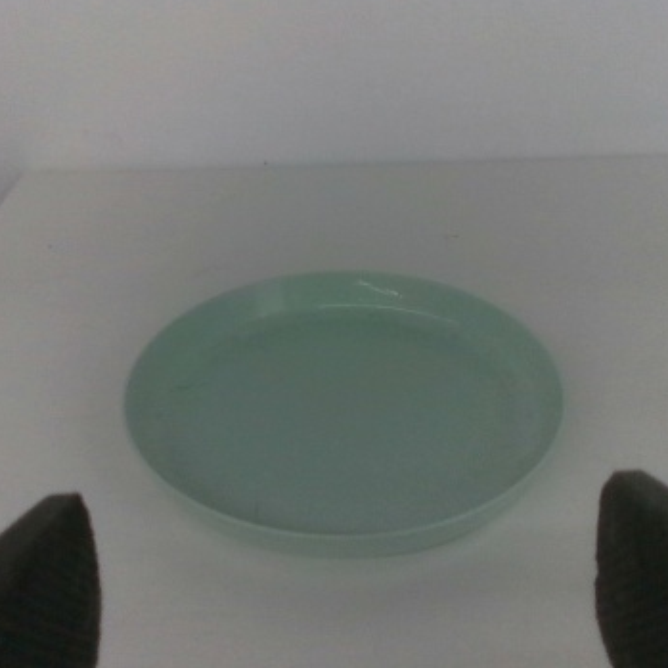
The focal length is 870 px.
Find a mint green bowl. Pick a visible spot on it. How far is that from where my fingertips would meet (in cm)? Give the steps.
Where the fingertips would meet: pixel (353, 549), depth ~ 11.9 cm
Mint green bowl: pixel (345, 399), depth ~ 39.1 cm
Ahead = object depth - fingertip depth = 39.1 - 11.9 = 27.2 cm
Right of the fingertips ~ 0.6 cm
Down from the fingertips ~ 0.3 cm
Total distance = sqrt(ahead**2 + right**2 + down**2) = sqrt(27.2**2 + 0.6**2 + 0.3**2) = 27.2 cm
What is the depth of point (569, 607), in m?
0.289
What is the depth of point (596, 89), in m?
0.606
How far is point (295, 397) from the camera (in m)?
0.393
